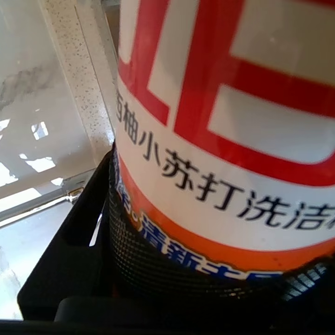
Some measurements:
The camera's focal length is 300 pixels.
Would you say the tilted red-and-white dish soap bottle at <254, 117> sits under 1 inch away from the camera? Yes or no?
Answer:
No
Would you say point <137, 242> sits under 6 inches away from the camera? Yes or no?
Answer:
Yes
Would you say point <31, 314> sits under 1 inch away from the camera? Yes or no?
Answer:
No
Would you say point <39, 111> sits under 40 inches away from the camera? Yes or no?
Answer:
Yes
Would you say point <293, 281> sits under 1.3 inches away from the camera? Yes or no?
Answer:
No
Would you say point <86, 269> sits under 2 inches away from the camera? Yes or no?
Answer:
No
